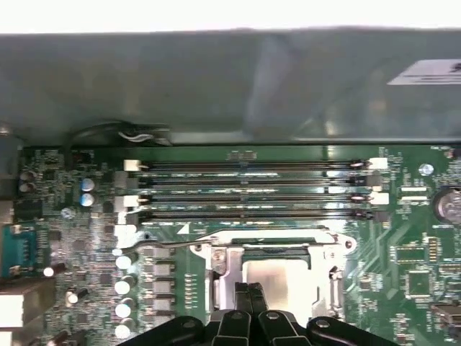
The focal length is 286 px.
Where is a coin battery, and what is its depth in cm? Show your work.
Position in the image: (450, 206)
Endpoints: (447, 188), (447, 223)
Apparent size = 223 − 188 = 35 px
Real size ≈ 2.2 cm
Depth = focal length × real size ÷ apparent size = 286 × 2.2 ÷ 35 = 18.0 cm
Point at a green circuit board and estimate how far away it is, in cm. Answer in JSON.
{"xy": [403, 239], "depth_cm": 18.0}
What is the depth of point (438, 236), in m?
0.181
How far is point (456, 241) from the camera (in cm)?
18.1
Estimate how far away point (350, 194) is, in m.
0.178
